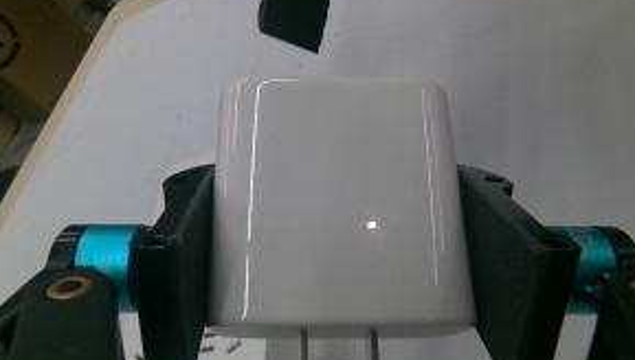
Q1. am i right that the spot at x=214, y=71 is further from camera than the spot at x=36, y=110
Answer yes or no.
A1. No.

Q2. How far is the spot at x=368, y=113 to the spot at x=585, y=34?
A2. About 197 mm.

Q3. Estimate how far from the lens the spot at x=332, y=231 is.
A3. About 83 mm.

